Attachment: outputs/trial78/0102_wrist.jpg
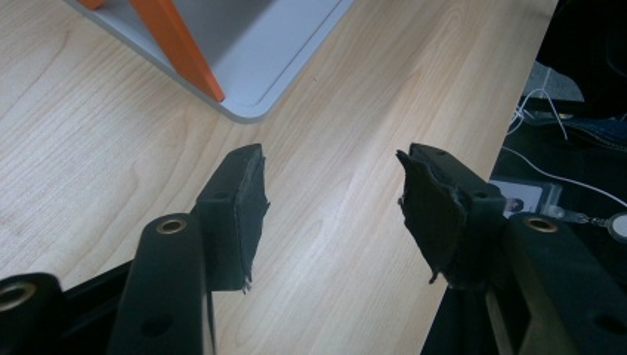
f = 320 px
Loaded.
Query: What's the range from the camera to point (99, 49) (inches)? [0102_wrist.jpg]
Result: 9.1 inches.
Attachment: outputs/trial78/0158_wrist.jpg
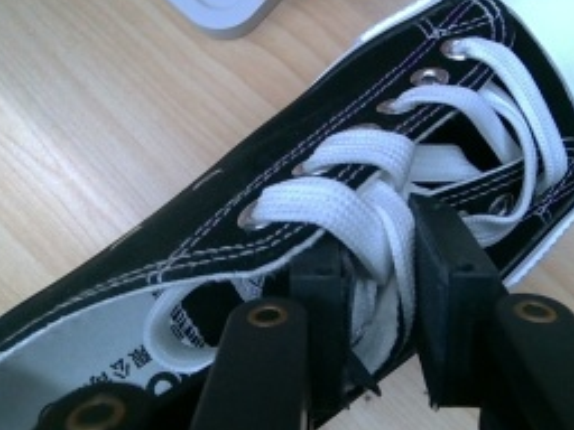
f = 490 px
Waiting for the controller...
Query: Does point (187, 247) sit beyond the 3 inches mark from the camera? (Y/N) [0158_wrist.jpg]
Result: Y.
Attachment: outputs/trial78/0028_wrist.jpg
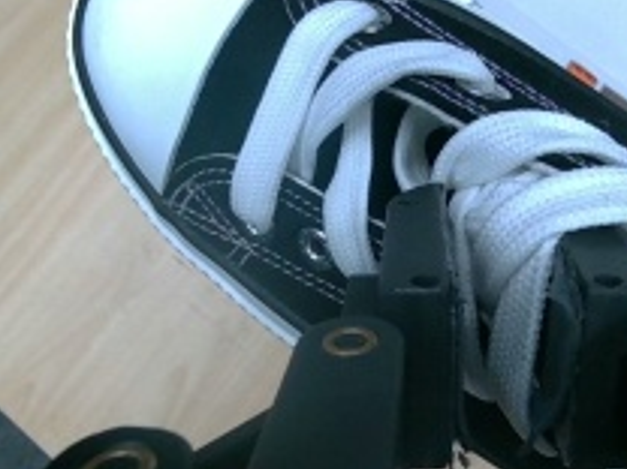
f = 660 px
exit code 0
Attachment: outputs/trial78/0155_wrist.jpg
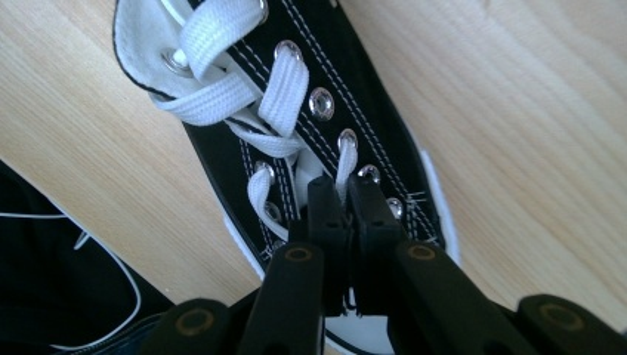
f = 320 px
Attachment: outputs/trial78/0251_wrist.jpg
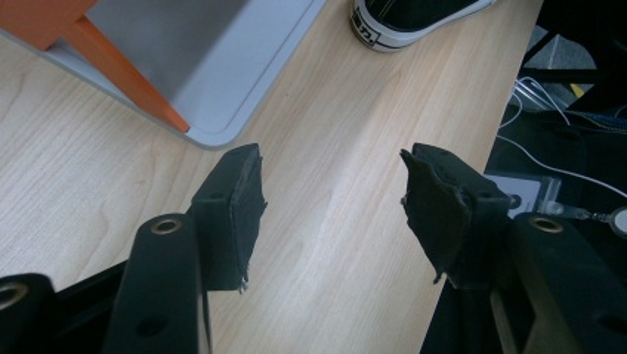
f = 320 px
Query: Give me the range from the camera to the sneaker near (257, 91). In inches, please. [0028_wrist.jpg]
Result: 5.9 inches.
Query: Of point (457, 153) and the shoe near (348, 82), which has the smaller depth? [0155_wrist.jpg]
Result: The shoe near (348, 82).
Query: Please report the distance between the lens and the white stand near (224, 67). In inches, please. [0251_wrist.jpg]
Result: 10.1 inches.
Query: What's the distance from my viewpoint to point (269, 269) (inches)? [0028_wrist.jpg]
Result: 5.8 inches.
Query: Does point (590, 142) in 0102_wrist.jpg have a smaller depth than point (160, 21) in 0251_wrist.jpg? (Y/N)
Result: N.
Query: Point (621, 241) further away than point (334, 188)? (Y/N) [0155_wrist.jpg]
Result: Y.
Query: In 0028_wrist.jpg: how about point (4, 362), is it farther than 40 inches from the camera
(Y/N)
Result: N.
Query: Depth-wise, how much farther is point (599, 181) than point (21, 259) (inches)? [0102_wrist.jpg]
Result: 5.7 inches.
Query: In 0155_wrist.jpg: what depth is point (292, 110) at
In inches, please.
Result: 3.7 inches.
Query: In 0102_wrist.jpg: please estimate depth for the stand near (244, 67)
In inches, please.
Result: 10.2 inches.
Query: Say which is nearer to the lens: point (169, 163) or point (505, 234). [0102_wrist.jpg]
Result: Point (505, 234).
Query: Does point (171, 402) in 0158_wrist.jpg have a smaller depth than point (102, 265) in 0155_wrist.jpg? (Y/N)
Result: Y.
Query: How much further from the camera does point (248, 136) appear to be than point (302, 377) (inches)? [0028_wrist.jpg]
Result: 2.5 inches.
